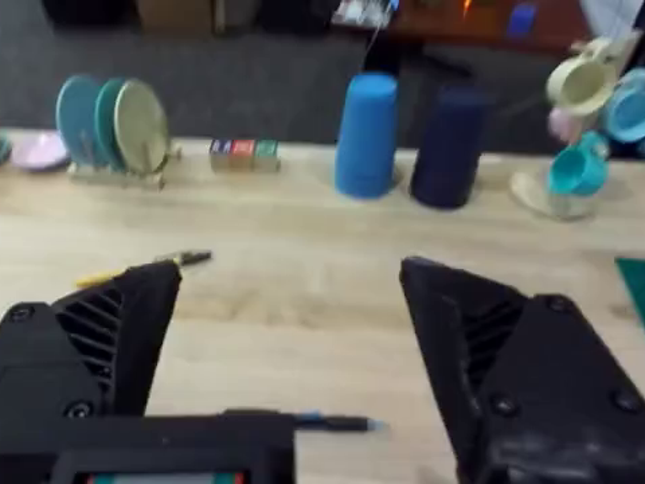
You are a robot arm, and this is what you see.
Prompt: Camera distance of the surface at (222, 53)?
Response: ~2.894 m

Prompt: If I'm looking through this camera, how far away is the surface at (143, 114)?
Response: ~0.592 m

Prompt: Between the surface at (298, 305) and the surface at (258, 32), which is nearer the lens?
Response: the surface at (298, 305)

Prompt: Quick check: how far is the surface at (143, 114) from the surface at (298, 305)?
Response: ~0.312 m

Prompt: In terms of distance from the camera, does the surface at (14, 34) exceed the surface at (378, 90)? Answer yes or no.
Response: yes

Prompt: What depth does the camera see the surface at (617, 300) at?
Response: ~0.526 m

